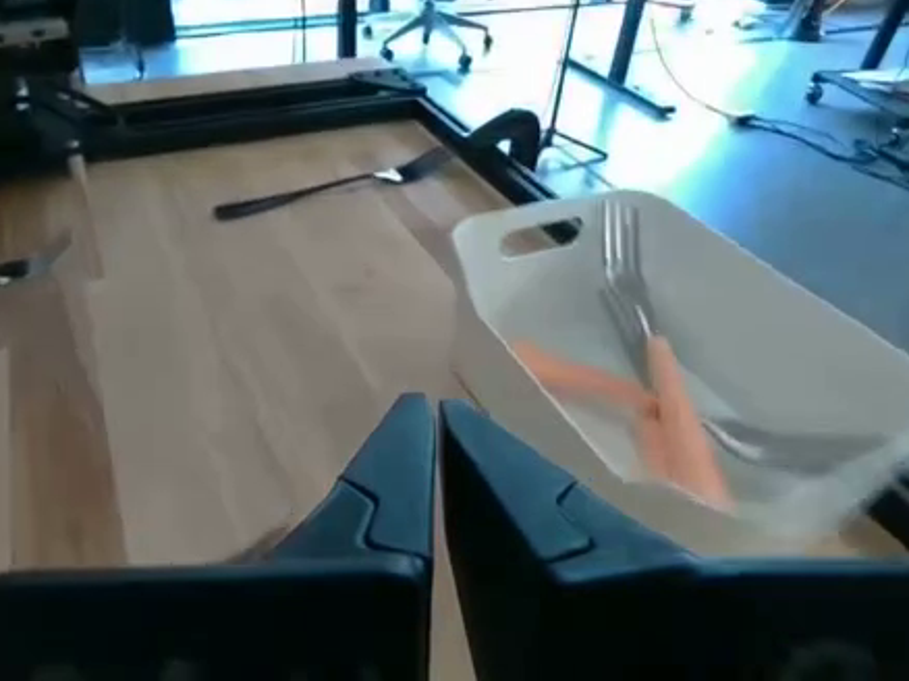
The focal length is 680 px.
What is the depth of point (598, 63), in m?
3.407
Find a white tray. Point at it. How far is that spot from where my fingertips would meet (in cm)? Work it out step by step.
Where the fingertips would meet: pixel (451, 423), depth ≈ 10.9 cm
White tray: pixel (791, 368), depth ≈ 32.2 cm
Ahead = object depth − fingertip depth = 32.2 − 10.9 = 21.3 cm
Right of the fingertips ≈ 18.4 cm
Down from the fingertips ≈ 1.1 cm
Straight-line distance = √(ahead² + right² + down²) = √(21.3² + 18.4² + 1.1²) = 28.2 cm
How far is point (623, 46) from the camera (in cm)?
315.9
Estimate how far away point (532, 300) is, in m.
0.393
